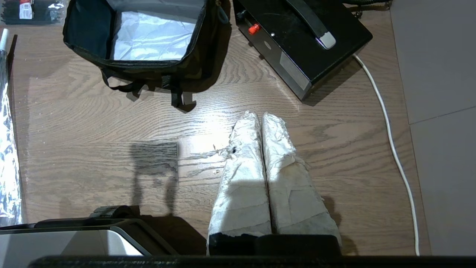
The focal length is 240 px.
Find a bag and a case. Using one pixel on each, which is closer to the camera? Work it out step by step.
Bag: at (193, 70), depth ~ 56.7 cm
Case: at (286, 40), depth ~ 50.1 cm
Depths: 50.1 < 56.7
Closer to the camera: case
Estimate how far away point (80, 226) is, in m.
0.374
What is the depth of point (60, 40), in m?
0.701
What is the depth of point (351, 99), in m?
0.617
